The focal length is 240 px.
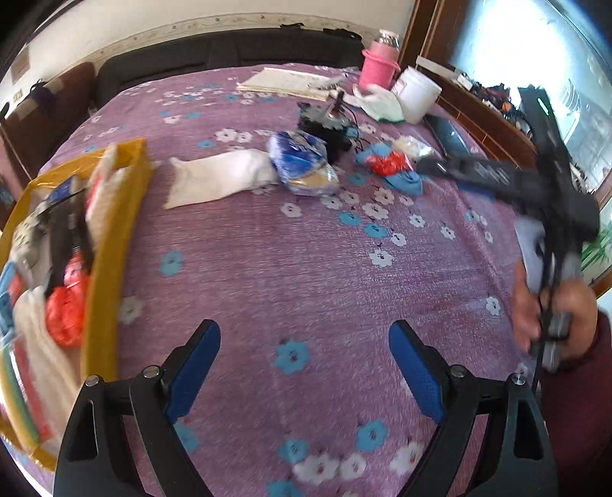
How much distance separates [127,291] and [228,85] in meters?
0.476

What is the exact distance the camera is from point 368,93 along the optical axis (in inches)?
15.45

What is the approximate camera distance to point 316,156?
212mm

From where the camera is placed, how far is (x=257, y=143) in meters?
0.267

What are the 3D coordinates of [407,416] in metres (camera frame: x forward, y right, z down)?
(0.126, 0.072, 0.111)

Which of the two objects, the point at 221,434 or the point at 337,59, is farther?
the point at 337,59

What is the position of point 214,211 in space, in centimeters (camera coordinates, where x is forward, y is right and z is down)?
(19.9, -8.2, -4.1)

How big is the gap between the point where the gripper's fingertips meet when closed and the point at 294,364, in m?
0.036

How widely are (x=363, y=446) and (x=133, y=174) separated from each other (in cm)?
28.8

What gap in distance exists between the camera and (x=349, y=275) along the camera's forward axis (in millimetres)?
184

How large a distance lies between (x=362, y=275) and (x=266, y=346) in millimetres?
92

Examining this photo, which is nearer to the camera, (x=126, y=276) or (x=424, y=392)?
(x=424, y=392)

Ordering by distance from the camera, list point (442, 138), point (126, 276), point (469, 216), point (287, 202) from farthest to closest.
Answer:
point (442, 138)
point (469, 216)
point (287, 202)
point (126, 276)

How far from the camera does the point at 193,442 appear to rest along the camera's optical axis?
0.101 meters

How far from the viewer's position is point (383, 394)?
135mm

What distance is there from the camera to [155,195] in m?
0.202

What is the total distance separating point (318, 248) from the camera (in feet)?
0.636

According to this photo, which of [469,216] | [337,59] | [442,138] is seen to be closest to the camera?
[469,216]

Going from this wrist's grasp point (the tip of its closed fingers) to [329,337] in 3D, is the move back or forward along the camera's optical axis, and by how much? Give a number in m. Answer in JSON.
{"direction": "forward", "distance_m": 0.024}

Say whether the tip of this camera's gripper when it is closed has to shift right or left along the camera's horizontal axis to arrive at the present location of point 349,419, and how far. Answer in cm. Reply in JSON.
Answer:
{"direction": "right", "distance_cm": 2.9}

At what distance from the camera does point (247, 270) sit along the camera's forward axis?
17.3cm

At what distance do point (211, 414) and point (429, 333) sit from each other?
170 mm

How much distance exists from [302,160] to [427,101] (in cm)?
35.5

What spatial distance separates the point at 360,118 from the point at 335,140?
0.566ft

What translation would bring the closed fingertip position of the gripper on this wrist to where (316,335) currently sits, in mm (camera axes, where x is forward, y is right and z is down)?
(24, 8, 18)

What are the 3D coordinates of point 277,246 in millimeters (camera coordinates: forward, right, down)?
(189, -22, -9)
